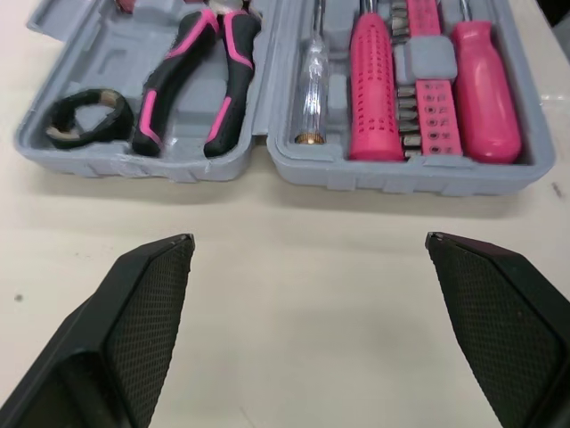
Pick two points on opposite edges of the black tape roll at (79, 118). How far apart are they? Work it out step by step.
Actual size ≈ 4.3 cm
Opposite edges: (48, 124), (131, 110)
Size in pixels = √((131 - 48)² + (124 - 110)²) = 84 px
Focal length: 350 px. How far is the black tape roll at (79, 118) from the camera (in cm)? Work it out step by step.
Distance = focal length · actual size / size in pixels = 350 · 4.3 / 84 = 17.9 cm
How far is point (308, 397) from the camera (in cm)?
12.9
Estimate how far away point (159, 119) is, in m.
0.181
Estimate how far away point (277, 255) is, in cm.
15.8
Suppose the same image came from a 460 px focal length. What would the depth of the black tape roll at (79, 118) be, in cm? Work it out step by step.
Distance = focal length · actual size / size in pixels = 460 · 4.3 / 84 = 23.5 cm
